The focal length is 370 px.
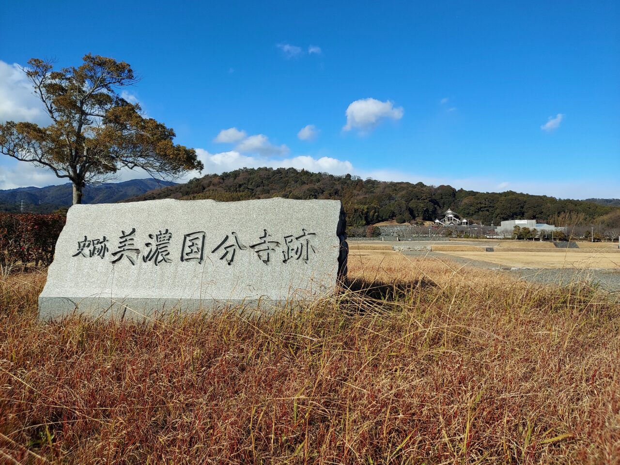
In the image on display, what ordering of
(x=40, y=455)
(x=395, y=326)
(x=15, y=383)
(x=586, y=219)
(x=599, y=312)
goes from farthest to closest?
(x=586, y=219) → (x=599, y=312) → (x=395, y=326) → (x=15, y=383) → (x=40, y=455)

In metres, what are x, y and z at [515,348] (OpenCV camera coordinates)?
(1.50, 0.85, 2.68)

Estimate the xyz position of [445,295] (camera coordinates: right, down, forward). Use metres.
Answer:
(1.62, 0.76, 4.38)

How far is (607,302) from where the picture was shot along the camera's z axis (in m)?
4.19

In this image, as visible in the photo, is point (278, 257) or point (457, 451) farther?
point (278, 257)

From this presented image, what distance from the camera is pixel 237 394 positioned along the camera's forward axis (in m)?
2.28

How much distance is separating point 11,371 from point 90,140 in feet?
47.3

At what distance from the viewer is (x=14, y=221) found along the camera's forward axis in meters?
7.24

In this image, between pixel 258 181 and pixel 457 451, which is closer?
pixel 457 451

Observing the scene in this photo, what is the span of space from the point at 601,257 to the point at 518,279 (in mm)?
13148

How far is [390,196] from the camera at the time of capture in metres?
58.9

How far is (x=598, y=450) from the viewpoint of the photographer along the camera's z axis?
5.47ft

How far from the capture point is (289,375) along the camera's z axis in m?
2.44

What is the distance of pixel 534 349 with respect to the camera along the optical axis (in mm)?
2682

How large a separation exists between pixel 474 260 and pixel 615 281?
4.56 m

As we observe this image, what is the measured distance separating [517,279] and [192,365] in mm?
4397

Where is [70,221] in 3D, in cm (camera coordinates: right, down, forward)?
(-318, -14, 486)

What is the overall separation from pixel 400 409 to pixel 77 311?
12.6 feet

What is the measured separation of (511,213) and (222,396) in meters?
61.9

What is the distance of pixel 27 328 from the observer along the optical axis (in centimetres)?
323

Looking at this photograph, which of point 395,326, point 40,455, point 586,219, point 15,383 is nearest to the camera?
point 40,455

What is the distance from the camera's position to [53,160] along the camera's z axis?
1462 cm

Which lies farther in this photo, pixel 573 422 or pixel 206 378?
pixel 206 378
